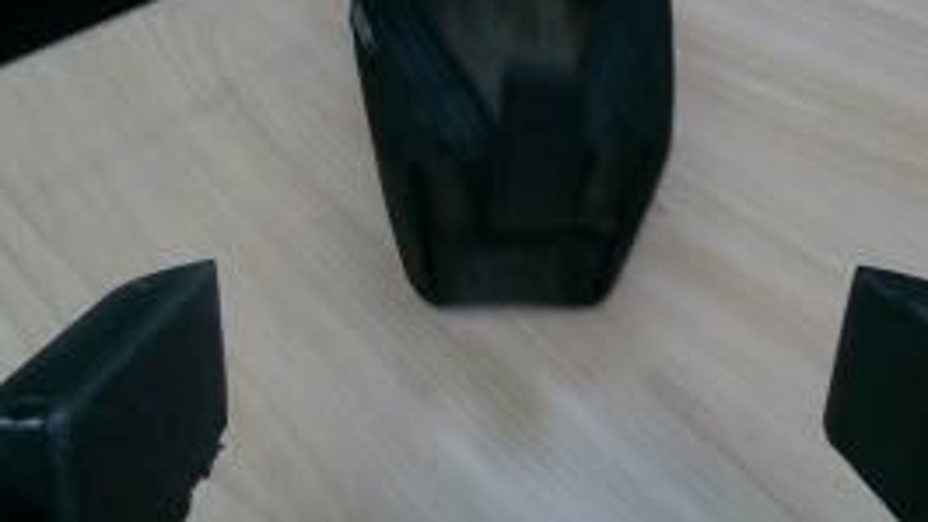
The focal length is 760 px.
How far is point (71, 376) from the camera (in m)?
0.067
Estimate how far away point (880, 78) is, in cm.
28.8
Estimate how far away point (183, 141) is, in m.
0.269
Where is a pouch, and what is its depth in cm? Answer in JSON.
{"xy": [516, 117], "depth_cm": 15.9}
